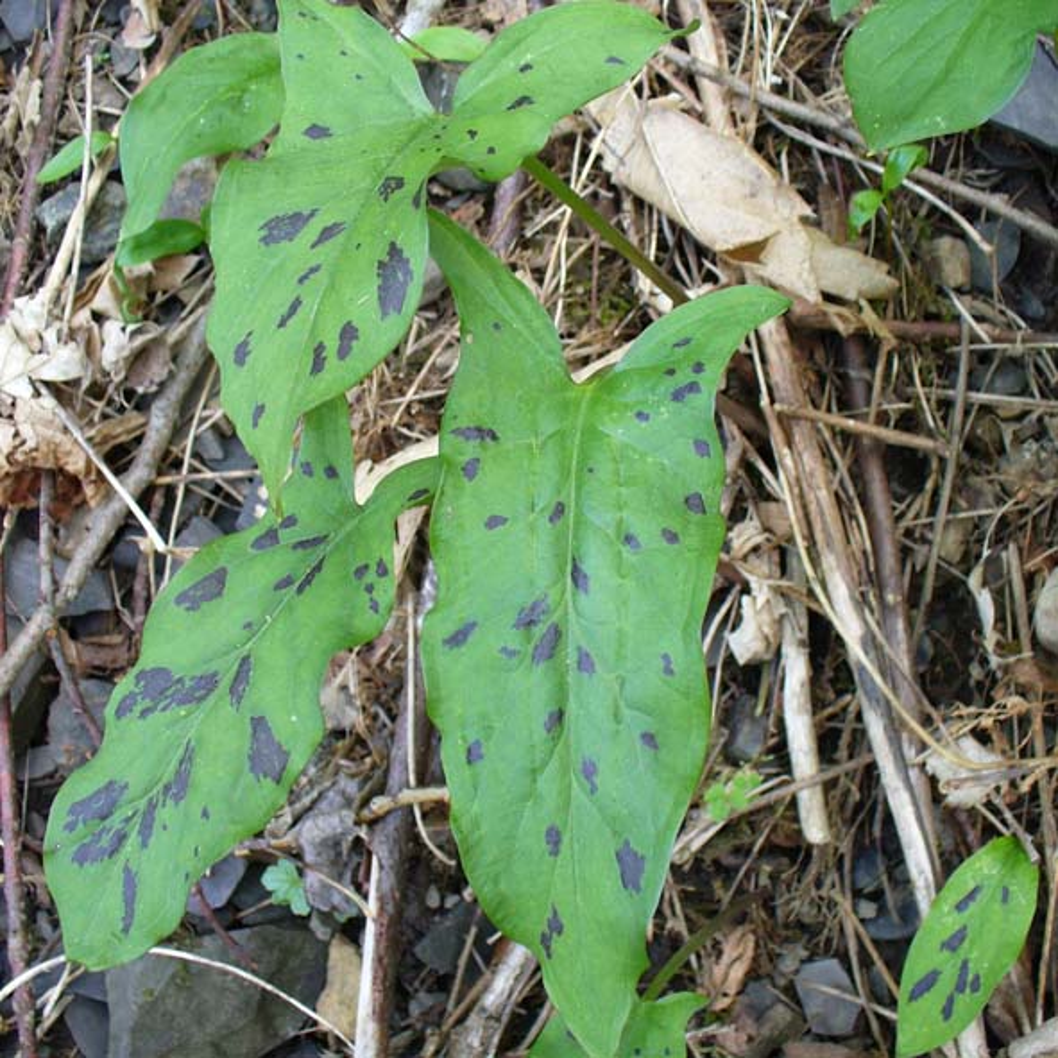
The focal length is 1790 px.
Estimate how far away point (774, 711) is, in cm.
37.0
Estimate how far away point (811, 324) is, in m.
0.38
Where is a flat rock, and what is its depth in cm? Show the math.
Position in the image: (824, 998)
Endpoints: (813, 964), (842, 1035)
Apparent size = √((842 − 813)² + (1035 − 964)²) = 77 px
Real size ≈ 1.5 cm
Depth = focal length × real size / apparent size = 1790 × 1.5 / 77 = 34.9 cm
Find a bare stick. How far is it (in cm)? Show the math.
Position in the image: (801, 713)
Endpoints: (790, 548), (811, 842)
Apparent size = √((811 − 790)² + (842 − 548)²) = 295 px
Real size ≈ 6.0 cm
Depth = focal length × real size / apparent size = 1790 × 6.0 / 295 = 36.4 cm
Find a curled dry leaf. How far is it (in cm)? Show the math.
Position in the image: (731, 201)
Endpoints: (591, 108), (870, 298)
Apparent size = √((870 − 591)² + (298 − 108)²) = 338 px
Real size ≈ 7.2 cm
Depth = focal length × real size / apparent size = 1790 × 7.2 / 338 = 38.1 cm
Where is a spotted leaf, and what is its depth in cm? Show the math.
Position in the image: (575, 618)
Endpoints: (525, 289), (575, 1033)
Apparent size = √((575 − 525)² + (1033 − 289)²) = 746 px
Real size ≈ 12.2 cm
Depth = focal length × real size / apparent size = 1790 × 12.2 / 746 = 29.3 cm
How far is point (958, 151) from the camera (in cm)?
38.6
